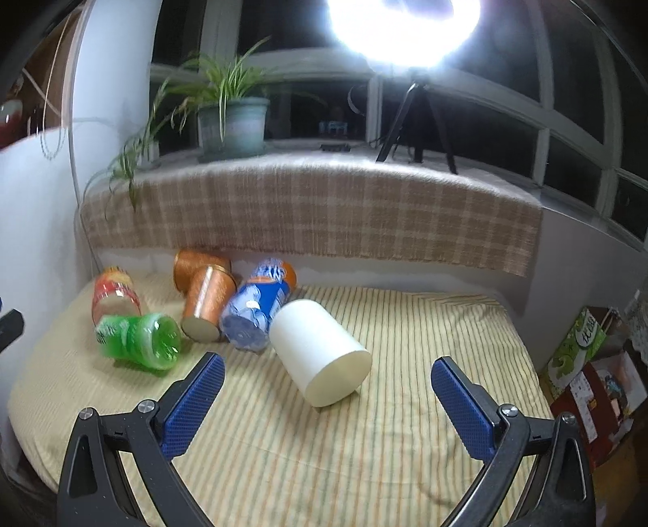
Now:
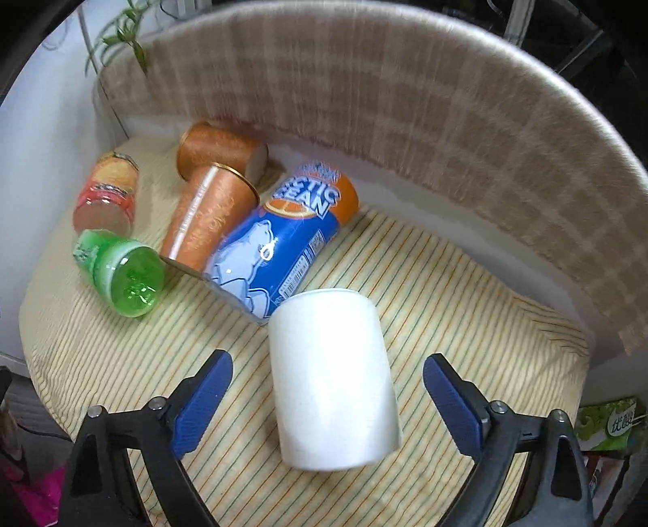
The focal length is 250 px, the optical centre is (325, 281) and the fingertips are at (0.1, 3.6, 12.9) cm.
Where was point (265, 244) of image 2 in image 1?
[256, 293]
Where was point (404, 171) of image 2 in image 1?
[315, 250]
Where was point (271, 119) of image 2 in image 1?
[233, 242]
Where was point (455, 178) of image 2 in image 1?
[342, 243]
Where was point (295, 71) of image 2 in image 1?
[247, 208]
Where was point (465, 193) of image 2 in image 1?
[350, 249]
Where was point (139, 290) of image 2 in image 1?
[167, 347]
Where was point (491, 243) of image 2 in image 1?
[379, 272]
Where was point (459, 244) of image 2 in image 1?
[363, 285]
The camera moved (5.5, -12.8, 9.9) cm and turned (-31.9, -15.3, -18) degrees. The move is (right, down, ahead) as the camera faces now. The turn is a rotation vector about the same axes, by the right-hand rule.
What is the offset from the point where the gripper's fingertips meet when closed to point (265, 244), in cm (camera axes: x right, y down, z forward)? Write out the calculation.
In image 1: (256, 293)
Lens distortion: small
Without the rotation = (256, 293) rotated by (31.9, 15.3, 18) degrees = (344, 131)
Disparity in y = 131 − 244 = -113 px
Pixels from centre = 131 − 281 = -150 px
Depth = (focal length × move down − pixels from centre × move ahead) / disparity = (250 × (-12.8) − (-150) × 9.9) / (-113) = (-3200 − (-1485)) / (-113) = -1715 / (-113) = 15.2 cm
Right of the camera ≈ -3.8 cm
Down from the camera ≈ -2.3 cm
From the fingertips = (right, down, depth) − fingertips = (-3.8, -2.3, 15.2) − (0.1, 3.6, 12.9) = (-3.9, -5.9, 2.3) cm
Between the fingers? no
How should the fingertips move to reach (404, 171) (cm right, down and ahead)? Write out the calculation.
In image 1: (315, 250)
Lens distortion: too large to triangulate
Depth by eye ≈ 18.3 cm
Right of the camera ≈ 6.4 cm
Down from the camera ≈ -9.0 cm
From the fingertips = (right, down, depth) − fingertips = (6.4, -9.0, 18.3) − (0.1, 3.6, 12.9) = (6.3, -12.6, 5.4) cm
Between the fingers? no
